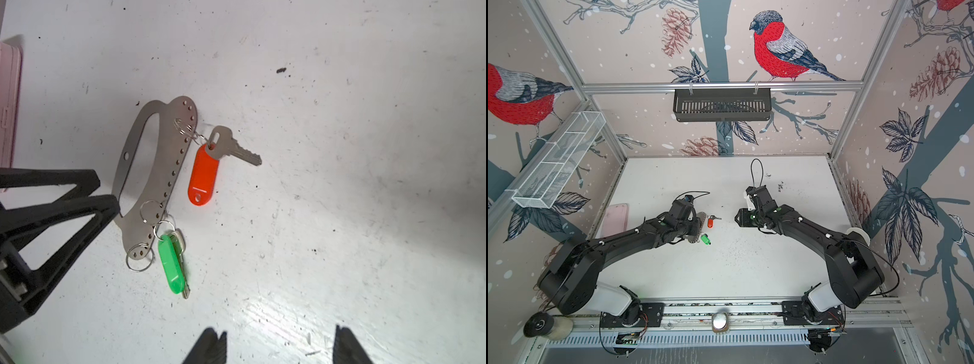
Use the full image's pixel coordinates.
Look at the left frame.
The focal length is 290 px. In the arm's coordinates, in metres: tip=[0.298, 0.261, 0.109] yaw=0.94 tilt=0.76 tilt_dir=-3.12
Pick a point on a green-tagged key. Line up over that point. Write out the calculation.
Green-tagged key: pixel (172, 264)
Going straight down, the gripper lands at: (352, 281)
Offset right in the picture ~ -0.148 m
Offset up in the picture ~ 0.001 m
Picture right, in the arm's axes = (cos(yaw), sin(yaw)) = (cos(0.94), sin(0.94)) = (0.590, 0.808)
Picture up, in the arm's axes = (-sin(yaw), cos(yaw)) = (-0.808, 0.590)
Move = offset right * picture right + offset up * picture up = -0.148 * (0.590, 0.808) + 0.001 * (-0.808, 0.590) = (-0.088, -0.119) m
Goal = tip + move = (0.298, 0.261) + (-0.088, -0.119) = (0.210, 0.142) m
Length of the move = sqrt((-0.088)**2 + (-0.119)**2) = 0.148 m
Lined up before moving (within 0.02 m)? 0.148 >= 0.02, so no
